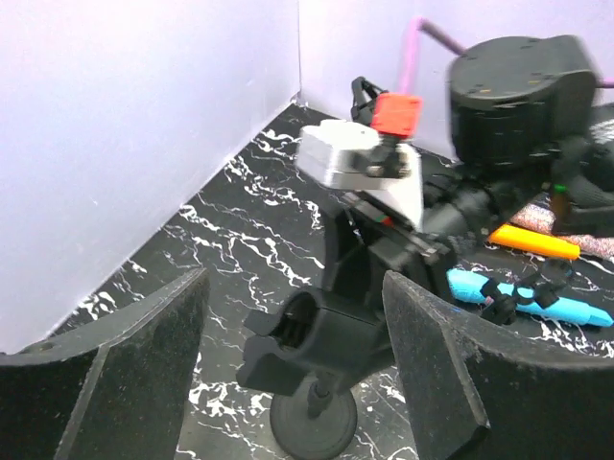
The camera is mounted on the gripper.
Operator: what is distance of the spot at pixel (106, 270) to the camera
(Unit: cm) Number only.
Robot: 60.4
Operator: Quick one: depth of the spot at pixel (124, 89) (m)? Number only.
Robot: 0.504
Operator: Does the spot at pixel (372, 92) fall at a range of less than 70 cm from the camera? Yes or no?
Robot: Yes.
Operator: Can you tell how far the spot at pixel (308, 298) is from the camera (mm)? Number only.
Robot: 224
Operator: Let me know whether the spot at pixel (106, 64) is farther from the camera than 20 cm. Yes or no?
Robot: Yes.
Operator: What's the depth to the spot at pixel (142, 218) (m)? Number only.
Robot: 0.626
